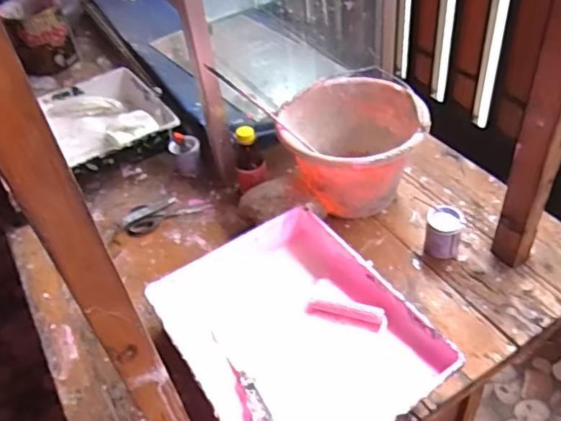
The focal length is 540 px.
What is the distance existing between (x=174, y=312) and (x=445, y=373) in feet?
1.231

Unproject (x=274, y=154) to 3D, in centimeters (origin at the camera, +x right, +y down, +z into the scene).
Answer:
(-1.1, -10.5, 101.3)

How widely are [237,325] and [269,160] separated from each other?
344 millimetres

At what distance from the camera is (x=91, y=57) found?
1.542 meters

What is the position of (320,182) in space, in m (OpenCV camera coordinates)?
(0.067, -0.046, 0.893)

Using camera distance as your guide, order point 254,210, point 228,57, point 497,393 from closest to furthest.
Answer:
point 254,210, point 228,57, point 497,393

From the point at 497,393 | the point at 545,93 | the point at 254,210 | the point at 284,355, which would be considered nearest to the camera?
the point at 545,93

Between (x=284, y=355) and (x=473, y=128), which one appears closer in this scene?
(x=284, y=355)

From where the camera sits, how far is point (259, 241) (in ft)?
2.818

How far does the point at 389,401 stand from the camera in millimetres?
629

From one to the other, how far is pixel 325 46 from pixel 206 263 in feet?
1.540

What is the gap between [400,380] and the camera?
0.652 meters

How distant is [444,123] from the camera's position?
1611 millimetres

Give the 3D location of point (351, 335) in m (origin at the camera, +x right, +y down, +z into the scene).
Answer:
(0.096, 0.170, 0.731)

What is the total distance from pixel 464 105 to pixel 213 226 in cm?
92.7

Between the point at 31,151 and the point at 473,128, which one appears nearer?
the point at 31,151

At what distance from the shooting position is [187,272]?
0.815m

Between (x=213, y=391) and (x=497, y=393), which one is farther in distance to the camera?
(x=497, y=393)

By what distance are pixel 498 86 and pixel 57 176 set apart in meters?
1.331

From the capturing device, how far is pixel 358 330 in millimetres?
731

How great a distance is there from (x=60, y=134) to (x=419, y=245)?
2.469ft

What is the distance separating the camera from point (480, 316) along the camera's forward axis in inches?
30.96

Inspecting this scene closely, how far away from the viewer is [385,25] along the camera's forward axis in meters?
1.037
